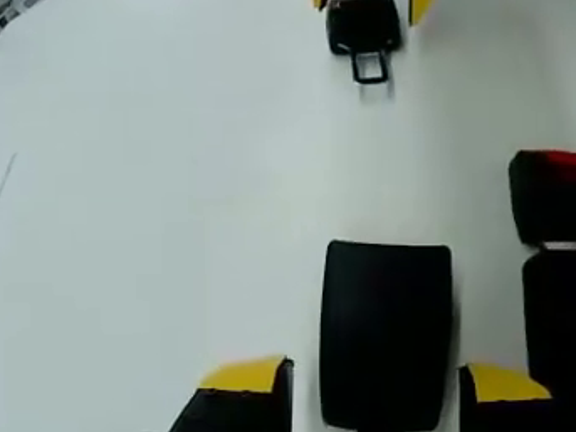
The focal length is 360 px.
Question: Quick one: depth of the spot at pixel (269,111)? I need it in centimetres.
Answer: 20.9 cm.

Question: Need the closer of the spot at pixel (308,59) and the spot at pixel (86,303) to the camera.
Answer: The spot at pixel (86,303).

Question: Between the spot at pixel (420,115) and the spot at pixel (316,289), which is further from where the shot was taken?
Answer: The spot at pixel (420,115).

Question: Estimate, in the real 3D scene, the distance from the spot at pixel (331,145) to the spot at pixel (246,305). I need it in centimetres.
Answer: 9.5 cm.

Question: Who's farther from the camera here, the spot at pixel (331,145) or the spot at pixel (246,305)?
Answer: The spot at pixel (331,145).

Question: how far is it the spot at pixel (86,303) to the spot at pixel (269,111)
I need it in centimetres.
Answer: 16.0 cm.

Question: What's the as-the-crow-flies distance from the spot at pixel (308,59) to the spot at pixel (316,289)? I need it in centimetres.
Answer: 15.2 cm.

